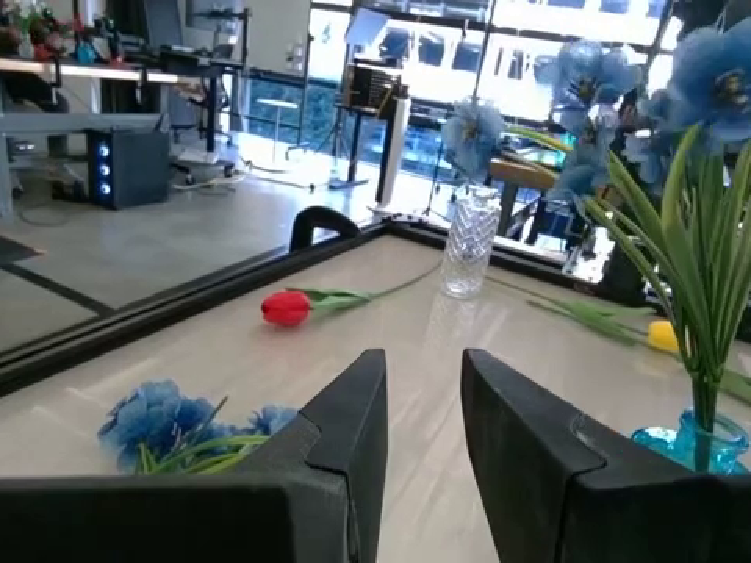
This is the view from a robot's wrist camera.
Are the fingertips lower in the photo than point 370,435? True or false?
False.
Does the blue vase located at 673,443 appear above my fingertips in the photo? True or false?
False.
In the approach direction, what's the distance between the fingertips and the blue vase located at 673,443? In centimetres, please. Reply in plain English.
The forward offset of the blue vase located at 673,443 from the gripper's fingertips along the gripper's axis is 12.5 centimetres.
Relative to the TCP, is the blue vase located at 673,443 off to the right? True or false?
true
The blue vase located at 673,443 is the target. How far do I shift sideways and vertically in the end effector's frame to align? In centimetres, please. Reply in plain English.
The in-plane displacement from the gripper axis to the blue vase located at 673,443 amounts to 14.5 centimetres right and 11.3 centimetres down.
